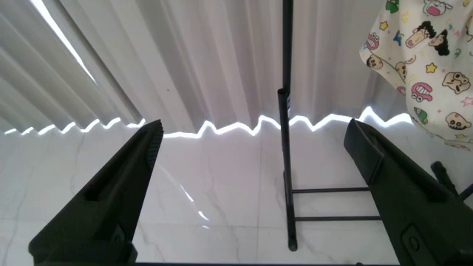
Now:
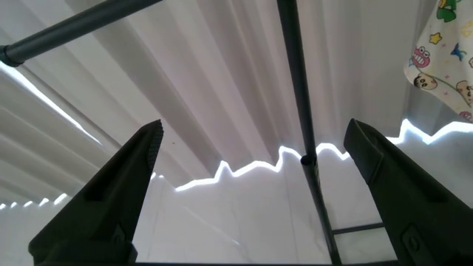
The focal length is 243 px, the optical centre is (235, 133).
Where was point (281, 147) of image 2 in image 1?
[262, 116]
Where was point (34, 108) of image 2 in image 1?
[39, 30]
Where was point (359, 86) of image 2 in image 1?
[338, 69]
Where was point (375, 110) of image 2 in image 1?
[348, 95]
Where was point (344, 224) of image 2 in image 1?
[304, 186]
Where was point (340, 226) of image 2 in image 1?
[300, 187]
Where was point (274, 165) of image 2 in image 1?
[252, 129]
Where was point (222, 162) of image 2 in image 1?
[206, 121]
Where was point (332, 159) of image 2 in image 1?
[304, 129]
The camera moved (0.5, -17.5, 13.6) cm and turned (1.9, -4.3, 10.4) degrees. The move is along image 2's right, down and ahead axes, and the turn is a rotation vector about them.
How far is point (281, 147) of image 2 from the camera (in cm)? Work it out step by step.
In image 1: (262, 116)
Lens distortion: small
Without the rotation = (262, 116) rotated by (-1.9, 4.3, -10.4) degrees = (278, 118)
Disparity in y = 118 - 147 = -29 px
Pixels from centre = 118 - 133 = -15 px
Depth = (focal length * move down - pixels from centre * move ahead) / disparity = (243 * (-17.5) - (-15) * 13.6) / (-29) = (-4252.5 - (-204)) / (-29) = -4048.5 / (-29) = 139.6 cm
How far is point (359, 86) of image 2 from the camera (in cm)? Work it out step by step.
In image 1: (338, 69)
Lens distortion: small
Without the rotation = (338, 69) rotated by (-1.9, 4.3, -10.4) degrees = (346, 56)
Disparity in y = 56 - 86 = -30 px
Pixels from centre = 56 - 133 = -77 px
Depth = (focal length * move down - pixels from centre * move ahead) / disparity = (243 * (-17.5) - (-77) * 13.6) / (-30) = (-4252.5 - (-1047.2)) / (-30) = -3205.3 / (-30) = 106.8 cm
